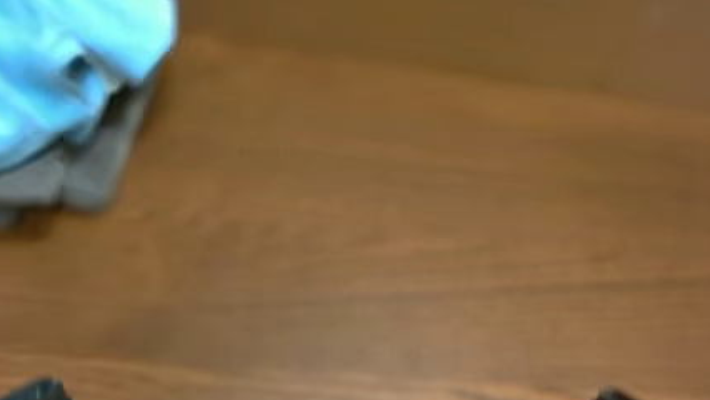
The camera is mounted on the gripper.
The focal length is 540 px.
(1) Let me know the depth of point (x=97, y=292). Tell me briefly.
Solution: It's 13.3 in away.
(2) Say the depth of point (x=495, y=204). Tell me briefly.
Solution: 18.5 in from the camera.
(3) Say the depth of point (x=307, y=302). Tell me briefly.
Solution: Close to 14.3 in.
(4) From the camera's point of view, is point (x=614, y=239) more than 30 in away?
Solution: Nope
